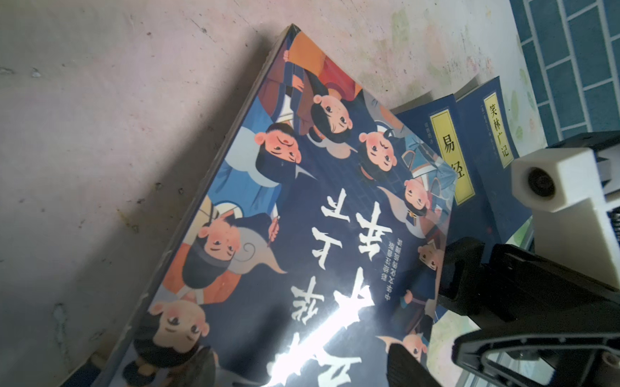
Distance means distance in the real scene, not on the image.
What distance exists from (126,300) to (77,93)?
9.5 centimetres

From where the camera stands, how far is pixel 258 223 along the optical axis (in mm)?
111

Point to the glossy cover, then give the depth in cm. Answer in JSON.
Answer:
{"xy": [301, 224], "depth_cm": 12.2}

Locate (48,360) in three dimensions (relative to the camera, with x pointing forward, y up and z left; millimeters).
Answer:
(91, -66, 111)

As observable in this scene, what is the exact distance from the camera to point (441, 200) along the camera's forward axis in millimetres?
187

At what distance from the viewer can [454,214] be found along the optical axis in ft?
0.833

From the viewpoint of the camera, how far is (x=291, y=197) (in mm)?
123

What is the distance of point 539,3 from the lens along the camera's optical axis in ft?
1.664

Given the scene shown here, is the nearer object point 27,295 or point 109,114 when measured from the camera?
point 27,295

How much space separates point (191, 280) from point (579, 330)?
7.43 inches

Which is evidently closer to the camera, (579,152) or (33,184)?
(33,184)

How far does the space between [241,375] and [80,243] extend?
3.61 inches

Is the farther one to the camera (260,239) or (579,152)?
(579,152)

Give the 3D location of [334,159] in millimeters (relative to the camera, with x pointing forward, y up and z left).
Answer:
(143, 17, -14)

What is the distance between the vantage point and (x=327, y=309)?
119 millimetres

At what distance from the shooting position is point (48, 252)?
0.319 feet

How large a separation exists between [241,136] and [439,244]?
0.500 ft

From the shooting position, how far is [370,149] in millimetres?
160
